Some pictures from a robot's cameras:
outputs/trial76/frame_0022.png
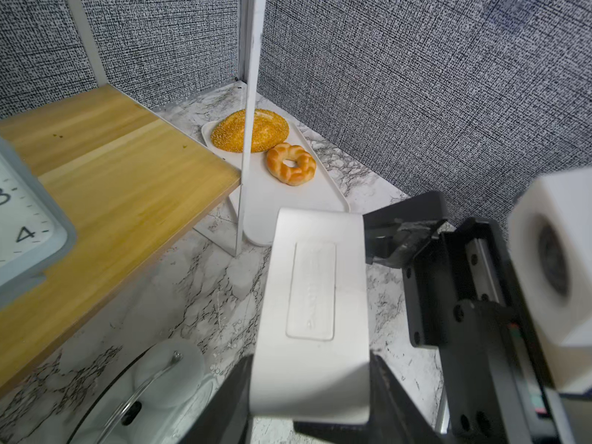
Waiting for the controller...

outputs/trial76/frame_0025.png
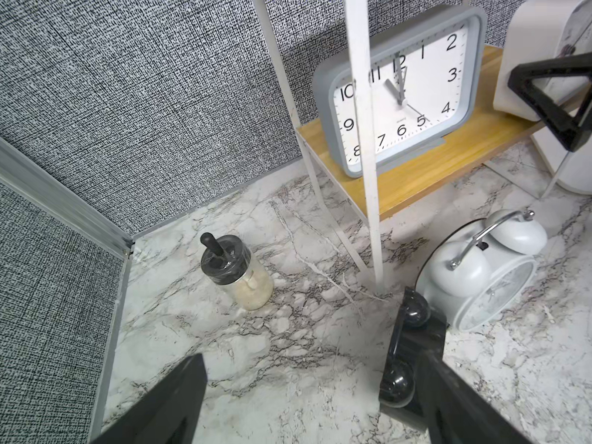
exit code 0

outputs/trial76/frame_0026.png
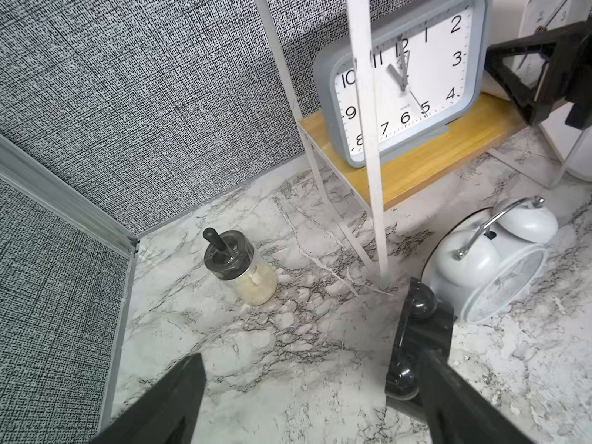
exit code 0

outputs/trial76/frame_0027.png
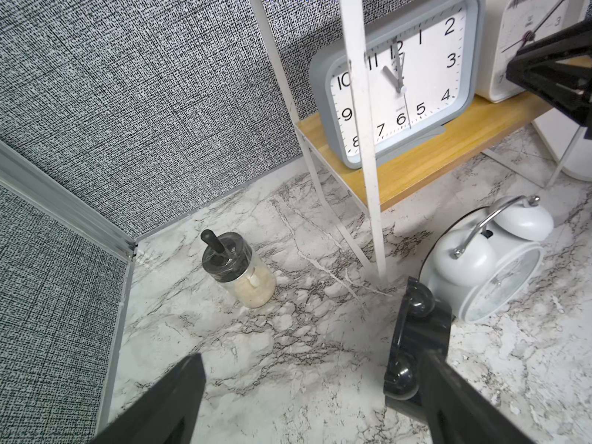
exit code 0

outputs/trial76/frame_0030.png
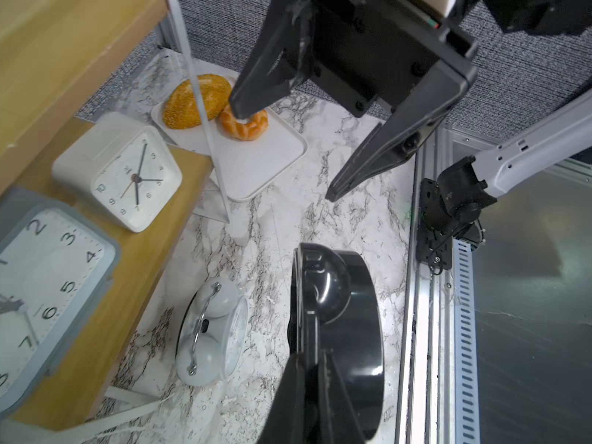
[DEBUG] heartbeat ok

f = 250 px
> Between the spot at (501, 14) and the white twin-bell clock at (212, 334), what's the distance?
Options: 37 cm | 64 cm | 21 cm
37 cm
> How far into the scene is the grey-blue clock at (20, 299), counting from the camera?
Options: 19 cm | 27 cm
19 cm
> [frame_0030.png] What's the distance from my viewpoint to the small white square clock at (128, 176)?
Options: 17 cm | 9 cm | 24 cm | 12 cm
24 cm
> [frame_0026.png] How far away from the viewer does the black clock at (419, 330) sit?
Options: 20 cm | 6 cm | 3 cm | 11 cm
20 cm
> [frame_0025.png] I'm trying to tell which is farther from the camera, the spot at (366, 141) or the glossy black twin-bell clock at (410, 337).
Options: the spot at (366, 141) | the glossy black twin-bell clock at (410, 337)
the glossy black twin-bell clock at (410, 337)
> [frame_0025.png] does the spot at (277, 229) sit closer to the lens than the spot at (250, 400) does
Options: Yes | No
No
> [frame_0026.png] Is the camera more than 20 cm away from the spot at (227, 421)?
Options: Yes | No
Yes
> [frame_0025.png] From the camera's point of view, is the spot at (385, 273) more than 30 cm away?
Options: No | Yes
Yes
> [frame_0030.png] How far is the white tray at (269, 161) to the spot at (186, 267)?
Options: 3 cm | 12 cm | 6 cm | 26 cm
26 cm
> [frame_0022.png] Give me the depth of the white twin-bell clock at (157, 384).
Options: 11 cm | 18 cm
18 cm
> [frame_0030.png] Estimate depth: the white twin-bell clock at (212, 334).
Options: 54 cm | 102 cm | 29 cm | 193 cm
29 cm
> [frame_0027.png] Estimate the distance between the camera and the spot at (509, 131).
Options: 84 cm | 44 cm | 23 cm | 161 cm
23 cm
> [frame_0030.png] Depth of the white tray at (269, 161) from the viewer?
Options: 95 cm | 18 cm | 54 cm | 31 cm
54 cm
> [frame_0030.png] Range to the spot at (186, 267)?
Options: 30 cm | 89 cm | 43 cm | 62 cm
43 cm
